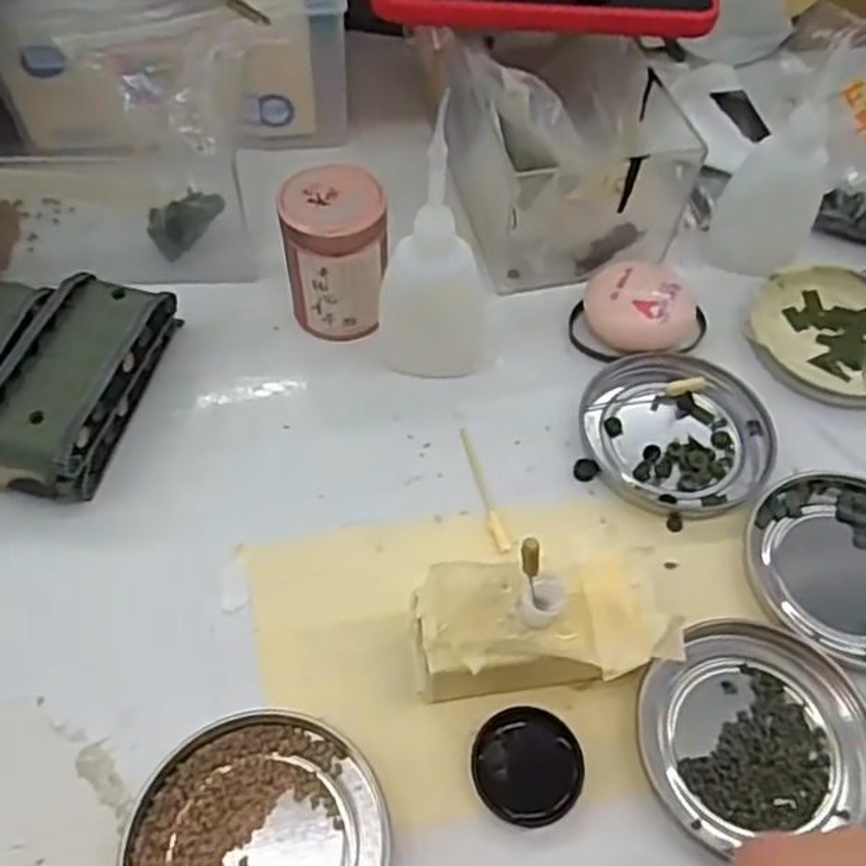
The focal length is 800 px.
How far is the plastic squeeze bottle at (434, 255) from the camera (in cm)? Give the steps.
Edge pixels: (445, 91), (443, 378)
Physical span ~ 11.4 cm
Span in the image = sqrt((445 - 443)**2 + (378 - 91)**2) = 287 px
Depth = focal length * physical span / span in the image = 800 * 11.4 / 287 = 31.8 cm
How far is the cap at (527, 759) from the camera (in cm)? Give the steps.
Edge pixels: (525, 705), (525, 828)
Physical span ~ 4.0 cm
Span in the image = 828 - 705 = 123 px
Depth = focal length * physical span / span in the image = 800 * 4.0 / 123 = 26.0 cm
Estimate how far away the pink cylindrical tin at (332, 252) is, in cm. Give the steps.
Edge pixels: (324, 166), (353, 339)
Physical span ~ 7.7 cm
Span in the image = sqrt((353 - 324)**2 + (339 - 166)**2) = 175 px
Depth = focal length * physical span / span in the image = 800 * 7.7 / 175 = 35.2 cm
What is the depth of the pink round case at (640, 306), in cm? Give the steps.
Edge pixels: (583, 304), (696, 305)
Physical span ~ 5.2 cm
Span in the image = sqrt((696 - 583)**2 + (305 - 304)**2) = 113 px
Depth = focal length * physical span / span in the image = 800 * 5.2 / 113 = 36.8 cm
